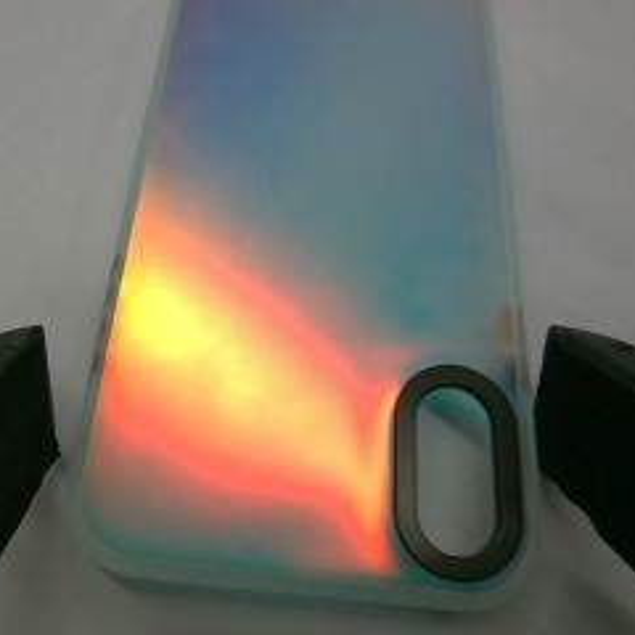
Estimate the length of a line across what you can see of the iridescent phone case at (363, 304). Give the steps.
Actual size ≈ 8.0 cm
Endpoints: (109, 304), (517, 304)
Apparent size = 517 - 109 = 408 px
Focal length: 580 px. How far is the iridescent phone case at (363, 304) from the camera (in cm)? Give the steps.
Depth = focal length * actual size / apparent size = 580 * 8.0 / 408 = 11.4 cm
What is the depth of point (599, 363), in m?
0.073
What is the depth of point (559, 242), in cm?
11.7
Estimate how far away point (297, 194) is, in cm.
12.4
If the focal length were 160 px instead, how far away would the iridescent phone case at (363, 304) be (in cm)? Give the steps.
Depth = focal length * actual size / apparent size = 160 * 8.0 / 408 = 3.1 cm
